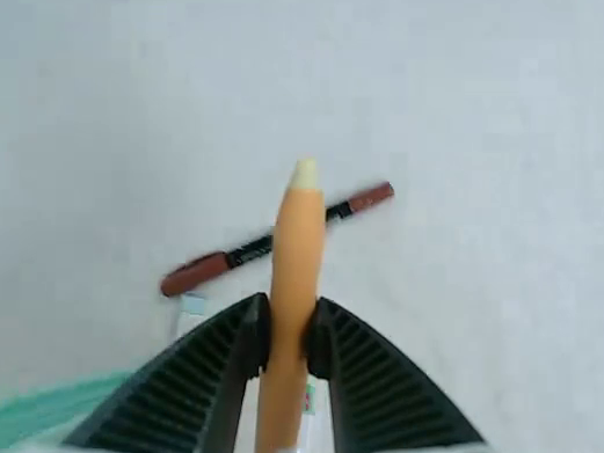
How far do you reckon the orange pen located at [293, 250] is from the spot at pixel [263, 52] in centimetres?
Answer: ~22.5 cm.
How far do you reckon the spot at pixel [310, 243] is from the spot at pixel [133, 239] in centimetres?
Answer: ~21.7 cm.
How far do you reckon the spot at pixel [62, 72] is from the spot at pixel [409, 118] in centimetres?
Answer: ~22.3 cm.
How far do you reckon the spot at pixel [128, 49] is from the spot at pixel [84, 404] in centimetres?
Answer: ~21.9 cm.
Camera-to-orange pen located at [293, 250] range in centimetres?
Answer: ~13.1 cm.
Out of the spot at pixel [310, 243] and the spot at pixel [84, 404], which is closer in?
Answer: The spot at pixel [310, 243].
